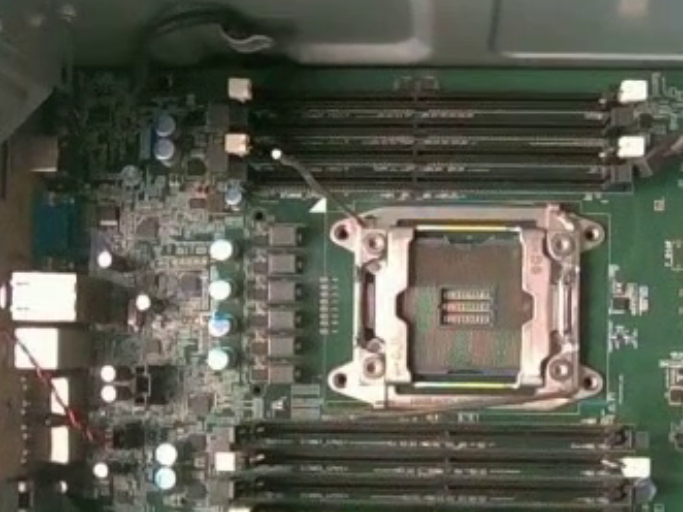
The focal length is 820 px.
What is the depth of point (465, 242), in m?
0.308
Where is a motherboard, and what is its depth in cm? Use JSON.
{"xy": [413, 333], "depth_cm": 30.7}
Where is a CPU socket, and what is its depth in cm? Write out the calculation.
Location: (469, 290)
Opposite edges: (355, 306), (578, 306)
Size in pixels = 578 - 355 = 223 px
Actual size ≈ 8.3 cm
Distance = focal length * actual size / size in pixels = 820 * 8.3 / 223 = 30.5 cm
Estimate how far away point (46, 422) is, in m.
0.298
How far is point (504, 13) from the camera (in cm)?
26.5
